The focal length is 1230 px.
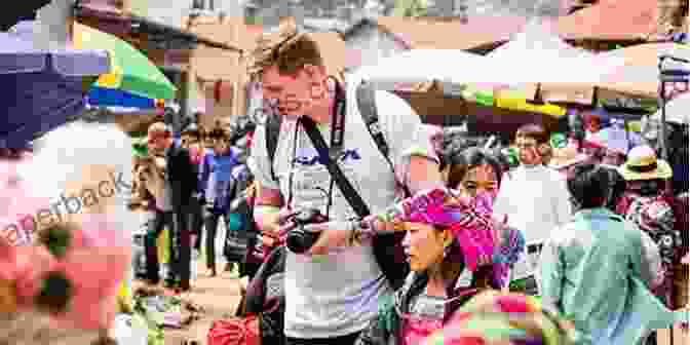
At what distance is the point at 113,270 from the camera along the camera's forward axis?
117 cm

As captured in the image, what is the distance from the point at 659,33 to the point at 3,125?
21222 mm

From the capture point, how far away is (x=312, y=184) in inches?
142

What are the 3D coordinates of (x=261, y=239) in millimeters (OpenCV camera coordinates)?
(-257, 207, 3783)

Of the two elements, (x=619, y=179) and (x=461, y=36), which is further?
(x=461, y=36)

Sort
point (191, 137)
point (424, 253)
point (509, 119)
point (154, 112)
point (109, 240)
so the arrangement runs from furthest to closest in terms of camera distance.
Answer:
point (509, 119) → point (191, 137) → point (154, 112) → point (424, 253) → point (109, 240)

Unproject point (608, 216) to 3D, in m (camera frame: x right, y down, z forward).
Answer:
(1.22, 0.20, 5.70)

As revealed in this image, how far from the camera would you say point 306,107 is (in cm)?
353

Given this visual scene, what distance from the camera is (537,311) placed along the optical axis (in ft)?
6.33

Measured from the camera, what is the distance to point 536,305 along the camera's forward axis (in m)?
1.96

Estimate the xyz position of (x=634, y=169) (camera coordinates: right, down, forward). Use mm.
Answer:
(2097, -19, 8922)

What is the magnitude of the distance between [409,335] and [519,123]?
26998 millimetres

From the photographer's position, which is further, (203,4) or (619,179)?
(203,4)

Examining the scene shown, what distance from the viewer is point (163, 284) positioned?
12336mm

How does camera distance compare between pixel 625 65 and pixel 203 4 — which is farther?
pixel 203 4

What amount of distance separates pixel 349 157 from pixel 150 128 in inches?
320

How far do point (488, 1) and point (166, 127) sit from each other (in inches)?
2316

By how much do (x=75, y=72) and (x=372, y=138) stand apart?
9.37 feet

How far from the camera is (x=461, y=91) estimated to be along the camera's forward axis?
59.8 ft

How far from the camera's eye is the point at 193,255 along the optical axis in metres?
15.8

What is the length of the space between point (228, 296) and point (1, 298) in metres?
11.2

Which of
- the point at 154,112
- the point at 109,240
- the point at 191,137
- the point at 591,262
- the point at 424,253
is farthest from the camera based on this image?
the point at 191,137

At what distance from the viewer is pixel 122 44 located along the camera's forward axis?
39.8ft
